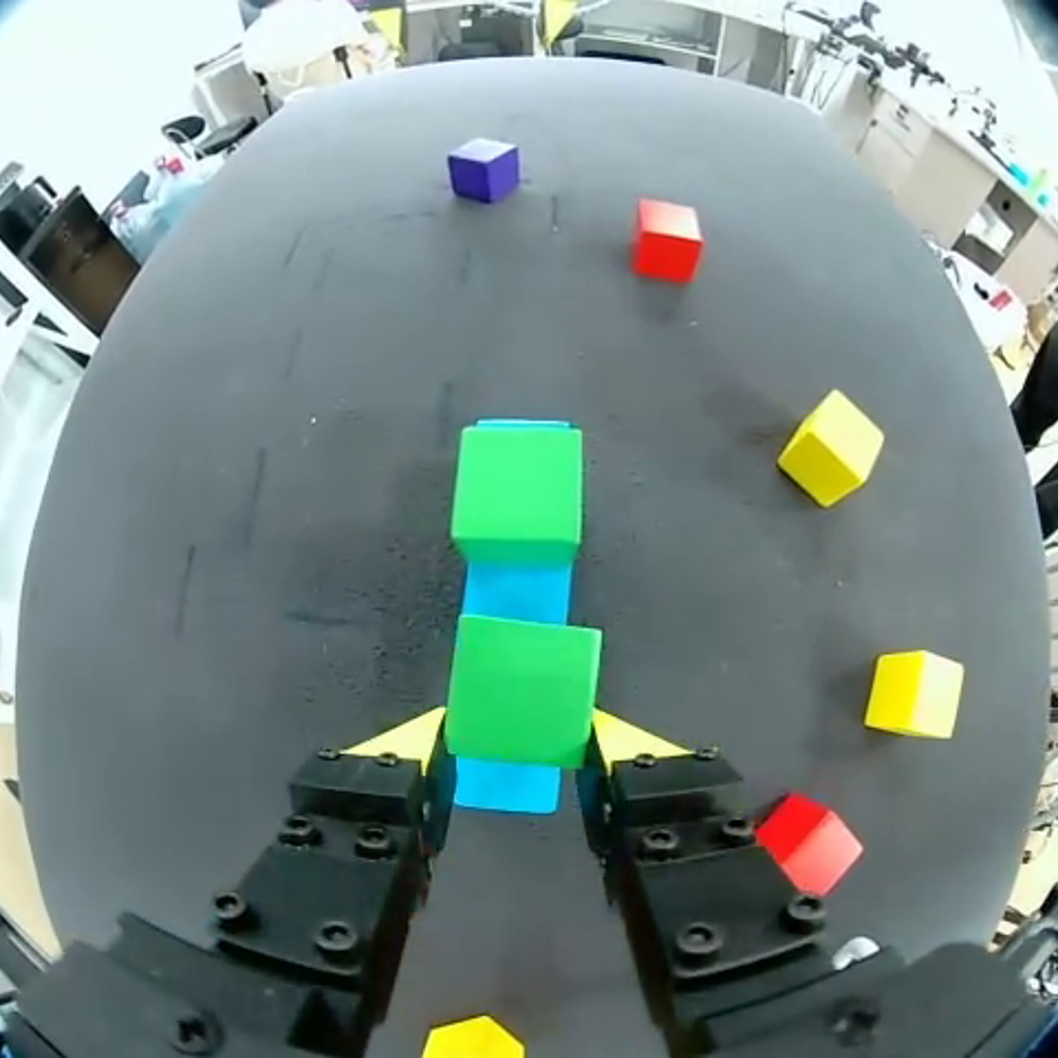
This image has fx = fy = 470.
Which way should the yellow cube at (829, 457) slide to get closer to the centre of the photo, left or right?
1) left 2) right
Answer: 1)
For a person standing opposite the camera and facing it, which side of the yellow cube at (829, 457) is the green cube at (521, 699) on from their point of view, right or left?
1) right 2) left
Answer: 1)
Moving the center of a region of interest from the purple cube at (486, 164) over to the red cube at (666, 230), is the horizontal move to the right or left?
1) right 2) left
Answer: 1)
